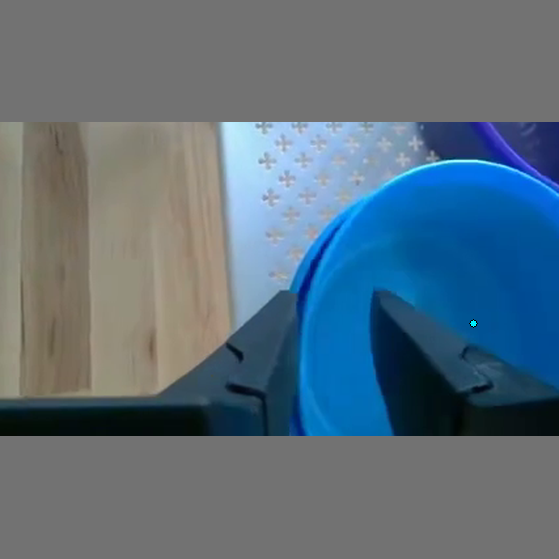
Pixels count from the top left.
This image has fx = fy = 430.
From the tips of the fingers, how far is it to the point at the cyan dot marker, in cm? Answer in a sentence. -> The fingertips are 8.5 cm from the point at the cyan dot marker.
